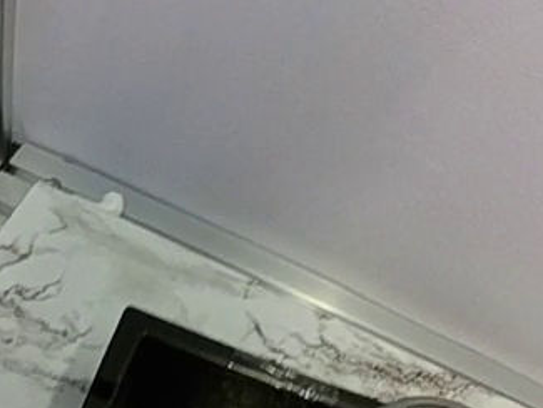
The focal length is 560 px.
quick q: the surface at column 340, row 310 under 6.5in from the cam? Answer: no
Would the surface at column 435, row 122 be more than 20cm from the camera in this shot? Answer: yes
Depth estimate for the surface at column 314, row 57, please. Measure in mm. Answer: Around 261mm.
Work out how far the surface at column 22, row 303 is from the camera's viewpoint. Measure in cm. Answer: I'd estimate 26.4cm.
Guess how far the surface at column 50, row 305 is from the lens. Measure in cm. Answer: Somewhere near 26.9cm.
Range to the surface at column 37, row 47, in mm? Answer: 298mm.
